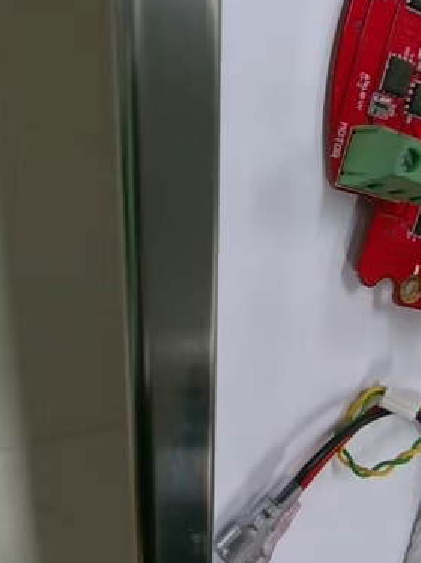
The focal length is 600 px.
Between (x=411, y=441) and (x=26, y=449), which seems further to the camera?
(x=411, y=441)

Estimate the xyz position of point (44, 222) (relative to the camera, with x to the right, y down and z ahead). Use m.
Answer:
(-0.032, -0.011, 0.115)

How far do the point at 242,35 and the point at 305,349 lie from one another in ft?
0.255

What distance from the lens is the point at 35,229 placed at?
115 mm

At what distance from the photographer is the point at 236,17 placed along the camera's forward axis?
0.424 feet

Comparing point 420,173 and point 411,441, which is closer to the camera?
point 420,173

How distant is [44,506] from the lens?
0.130 metres

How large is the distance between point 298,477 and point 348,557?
0.049m

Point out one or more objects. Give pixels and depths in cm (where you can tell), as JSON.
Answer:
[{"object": "metal tray", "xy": [169, 247]}, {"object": "light table", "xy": [280, 276], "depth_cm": 15.0}]

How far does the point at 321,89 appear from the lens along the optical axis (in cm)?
14.1

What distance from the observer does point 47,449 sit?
0.127 metres

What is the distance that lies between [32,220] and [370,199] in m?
0.084

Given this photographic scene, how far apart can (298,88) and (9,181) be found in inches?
2.67

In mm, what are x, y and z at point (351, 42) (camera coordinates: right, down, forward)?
(31, -52, 139)

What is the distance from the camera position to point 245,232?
143mm

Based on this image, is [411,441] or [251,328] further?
[411,441]

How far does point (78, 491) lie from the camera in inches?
5.24

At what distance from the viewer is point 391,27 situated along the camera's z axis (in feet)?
0.465
